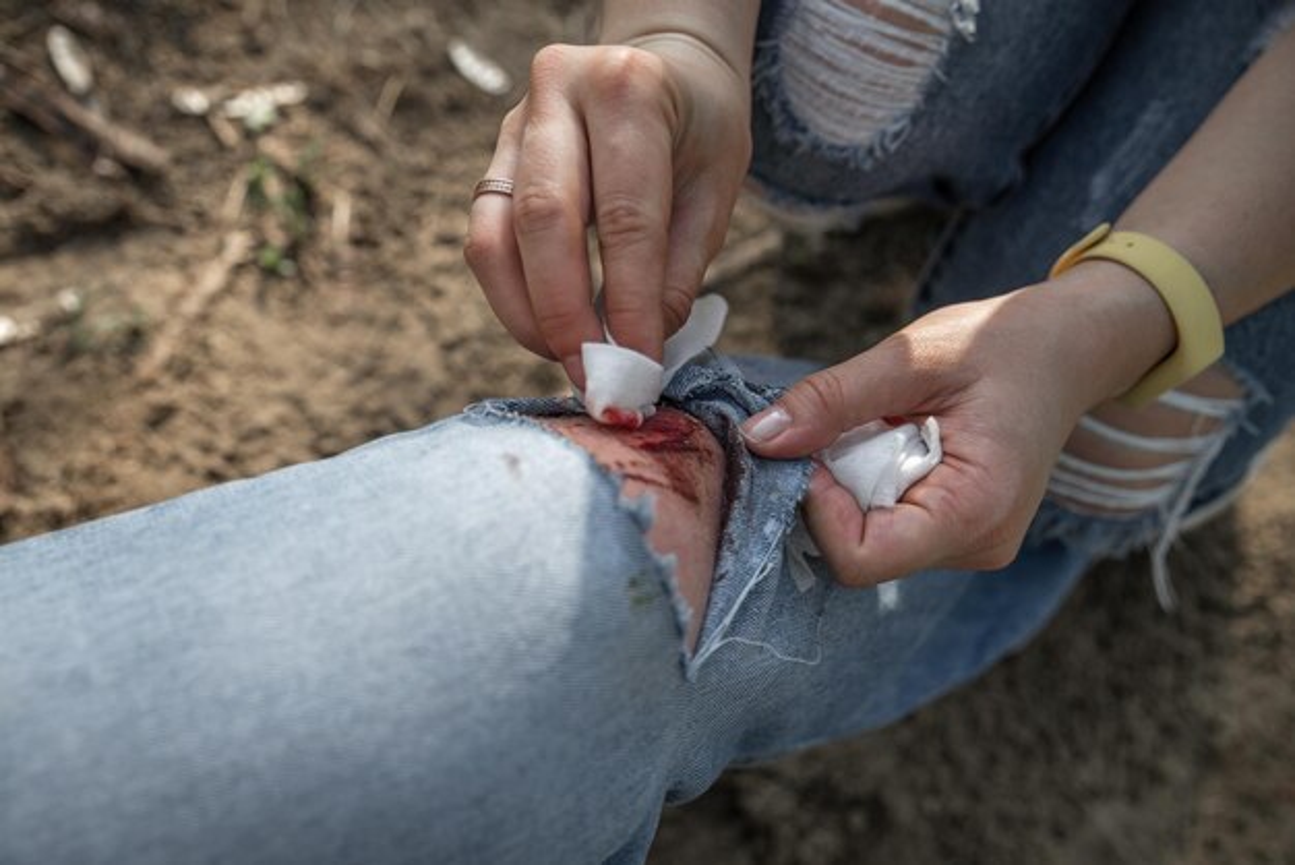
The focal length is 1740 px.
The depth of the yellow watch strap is 49.8 cm.
